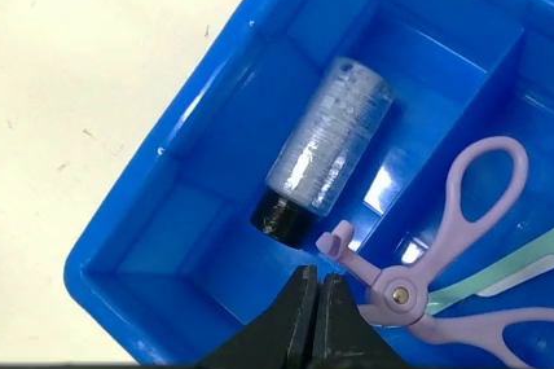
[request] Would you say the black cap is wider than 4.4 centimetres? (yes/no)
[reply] no
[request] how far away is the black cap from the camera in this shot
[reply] 23.7 centimetres
